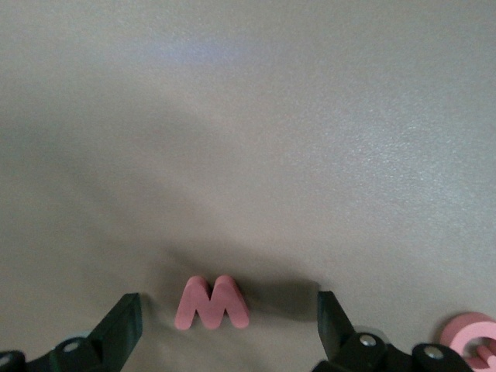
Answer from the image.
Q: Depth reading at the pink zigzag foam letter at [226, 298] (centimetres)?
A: 14.4 cm.
